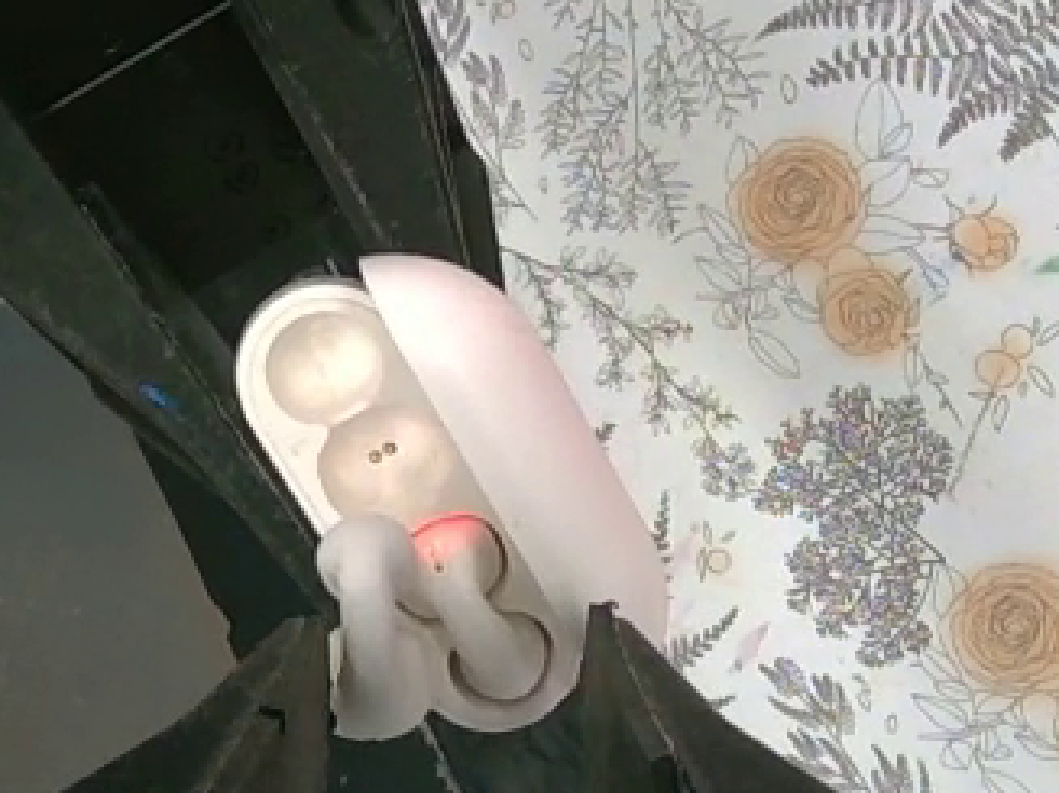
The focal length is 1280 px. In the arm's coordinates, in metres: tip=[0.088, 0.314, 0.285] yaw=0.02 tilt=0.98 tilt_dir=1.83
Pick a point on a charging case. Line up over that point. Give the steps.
Charging case: pixel (396, 393)
Where the gripper would land: (501, 636)
Error right in the picture ~ -0.010 m
Error up in the picture ~ 0.031 m
Picture right, in the arm's axes = (cos(yaw), sin(yaw)) = (cos(0.02), sin(0.02)) = (1.000, 0.020)
Picture up, in the arm's axes = (-sin(yaw), cos(yaw)) = (-0.020, 1.000)
Move = error right * picture right + error up * picture up = -0.010 * (1.000, 0.020) + 0.031 * (-0.020, 1.000) = (-0.011, 0.031) m
Target = tip + move = (0.088, 0.314) + (-0.011, 0.031) = (0.077, 0.345) m
Distance to move = sqrt((-0.011)**2 + 0.031**2) = 0.033 m
Lined up already (within 0.02 m)? 0.033 >= 0.02, so no
